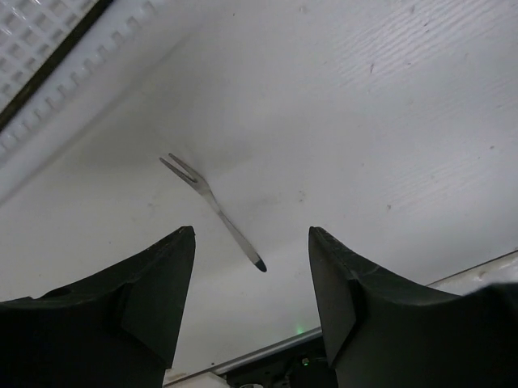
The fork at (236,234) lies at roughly 22 cm from the camera.
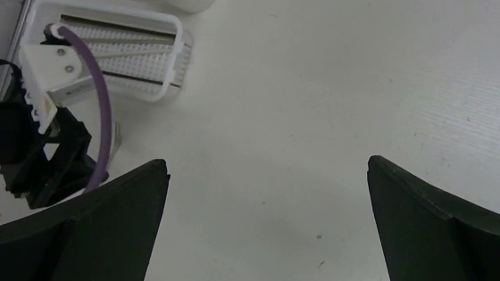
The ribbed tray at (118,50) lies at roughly 49 cm from the camera.
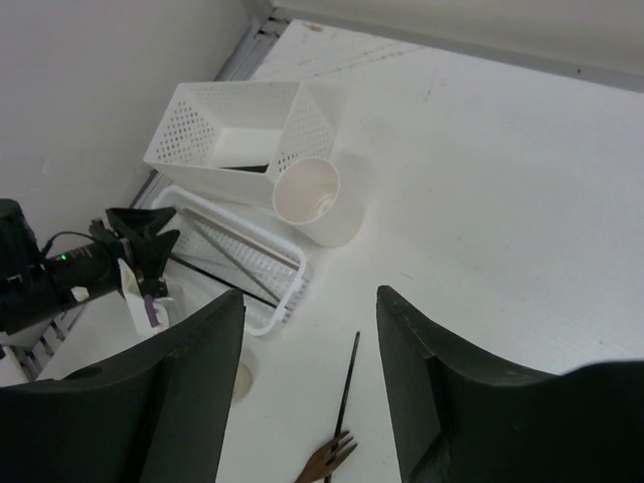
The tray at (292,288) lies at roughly 42 cm from the camera.
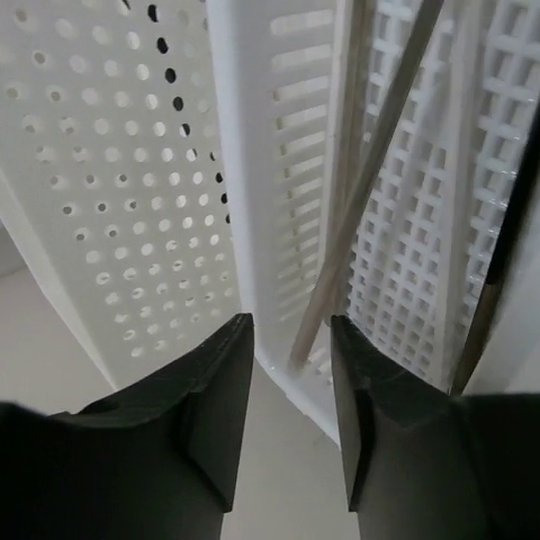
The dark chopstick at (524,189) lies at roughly 11 cm from the camera.
